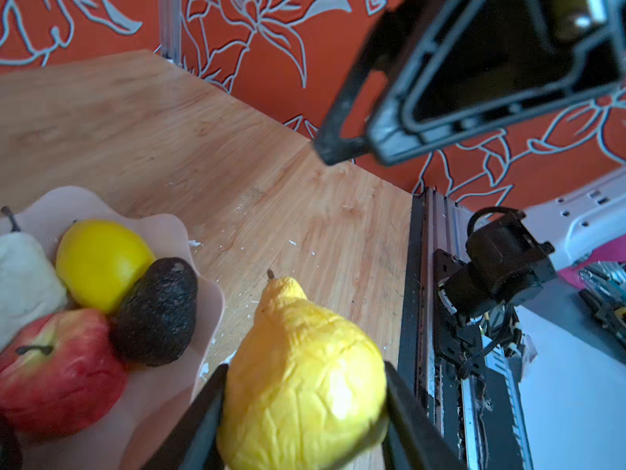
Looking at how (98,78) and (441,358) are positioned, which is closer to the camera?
(441,358)

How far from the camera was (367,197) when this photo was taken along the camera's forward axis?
53.4 centimetres

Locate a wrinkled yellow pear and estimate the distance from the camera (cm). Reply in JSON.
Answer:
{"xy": [298, 366], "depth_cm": 6.9}

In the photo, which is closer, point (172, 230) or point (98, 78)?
point (172, 230)

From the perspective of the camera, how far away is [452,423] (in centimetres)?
31.1

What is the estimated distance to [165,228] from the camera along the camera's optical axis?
259mm

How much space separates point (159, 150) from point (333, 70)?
40.0cm

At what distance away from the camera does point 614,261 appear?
63.8 cm

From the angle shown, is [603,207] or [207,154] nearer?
[603,207]

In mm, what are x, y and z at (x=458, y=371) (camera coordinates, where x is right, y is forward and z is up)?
(186, 352, -163)

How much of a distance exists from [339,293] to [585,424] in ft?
1.192

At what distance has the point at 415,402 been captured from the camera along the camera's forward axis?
0.076 metres

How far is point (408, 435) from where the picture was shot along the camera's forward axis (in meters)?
0.070

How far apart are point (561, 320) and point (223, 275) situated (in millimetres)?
593

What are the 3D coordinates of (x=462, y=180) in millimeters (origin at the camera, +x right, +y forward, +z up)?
(349, 632, 120)

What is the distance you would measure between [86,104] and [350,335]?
557 millimetres

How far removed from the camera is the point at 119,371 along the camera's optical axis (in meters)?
0.190

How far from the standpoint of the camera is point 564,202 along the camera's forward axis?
11.86 inches
